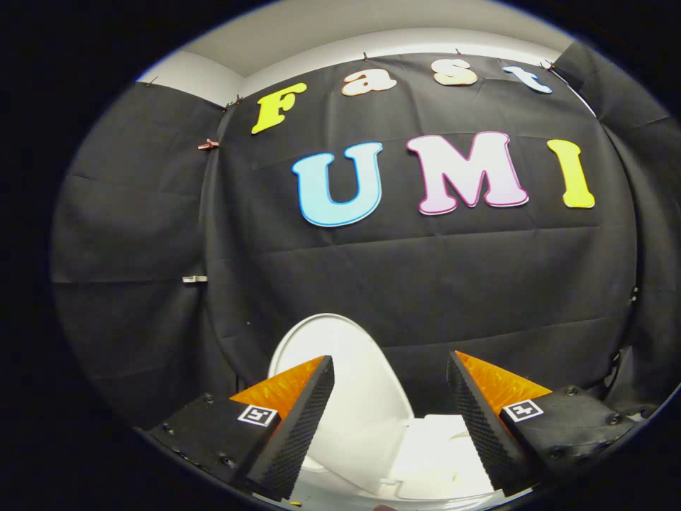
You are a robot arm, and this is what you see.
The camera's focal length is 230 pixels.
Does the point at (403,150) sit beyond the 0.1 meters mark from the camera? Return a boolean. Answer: True
